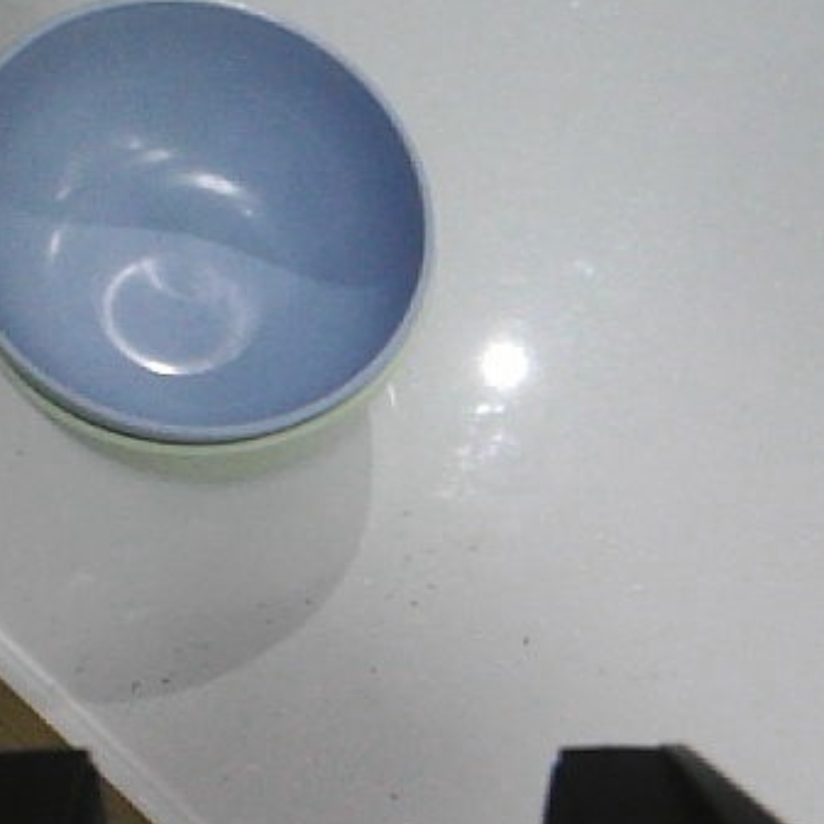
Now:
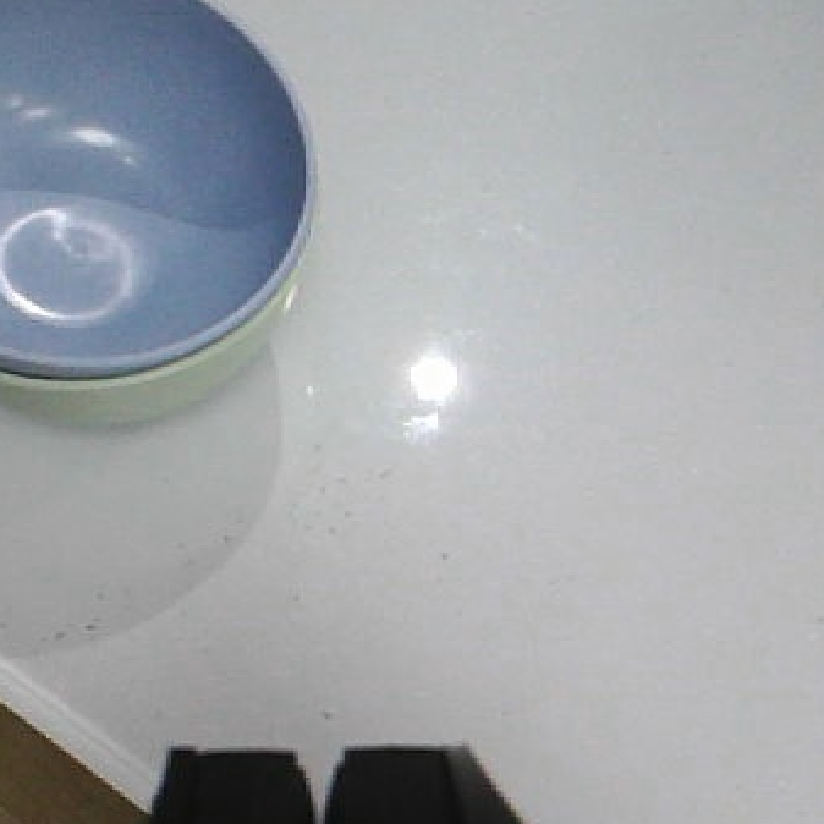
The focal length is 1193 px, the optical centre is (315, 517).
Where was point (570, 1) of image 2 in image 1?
[703, 61]
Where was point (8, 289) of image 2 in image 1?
[114, 335]
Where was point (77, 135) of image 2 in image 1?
[196, 180]
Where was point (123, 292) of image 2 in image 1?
[230, 344]
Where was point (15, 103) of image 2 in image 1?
[137, 144]
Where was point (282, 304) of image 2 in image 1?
[389, 377]
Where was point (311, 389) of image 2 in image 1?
[404, 453]
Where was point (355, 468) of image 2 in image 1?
[442, 539]
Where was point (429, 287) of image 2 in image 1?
[532, 355]
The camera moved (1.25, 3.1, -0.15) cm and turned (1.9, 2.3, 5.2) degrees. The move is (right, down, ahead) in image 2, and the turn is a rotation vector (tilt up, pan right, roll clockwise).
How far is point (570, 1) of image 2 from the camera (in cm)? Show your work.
In image 1: (703, 61)
Lens distortion: small
Without the rotation = (703, 61) rotated by (-1.9, -2.3, -5.2) degrees = (606, 80)
Shift in y = 80 − 1 = 79 px
Pixels from centre = 80 − 517 = -437 px
Depth = (focal length × move down − pixels from centre × move ahead) ÷ shift = (1193 × 3.1 − (-437) × (-0.15)) ÷ 79 = (3698.3 − 65.55) ÷ 79 = 3632.75 ÷ 79 = 46.0 cm
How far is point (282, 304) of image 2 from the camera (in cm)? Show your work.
In image 1: (389, 377)
Lens distortion: small
Without the rotation = (389, 377) rotated by (-1.9, -2.3, -5.2) degrees = (330, 413)
Shift in y = 413 − 304 = 109 px
Pixels from centre = 413 − 517 = -104 px
Depth = (focal length × move down − pixels from centre × move ahead) ÷ shift = (1193 × 3.1 − (-104) × (-0.15)) ÷ 109 = (3698.3 − 15.6) ÷ 109 = 3682.7 ÷ 109 = 33.8 cm
